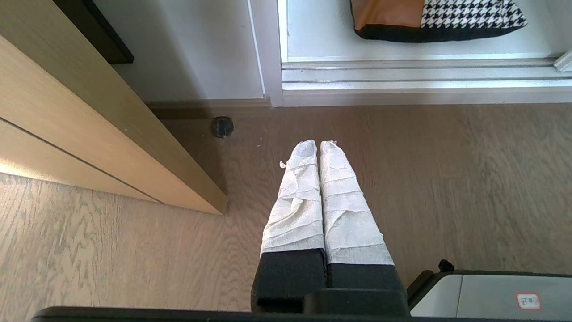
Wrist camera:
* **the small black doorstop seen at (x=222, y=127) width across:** 63 mm
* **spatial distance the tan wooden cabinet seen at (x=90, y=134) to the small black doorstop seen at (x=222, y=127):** 502 mm
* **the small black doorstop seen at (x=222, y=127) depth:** 806 mm
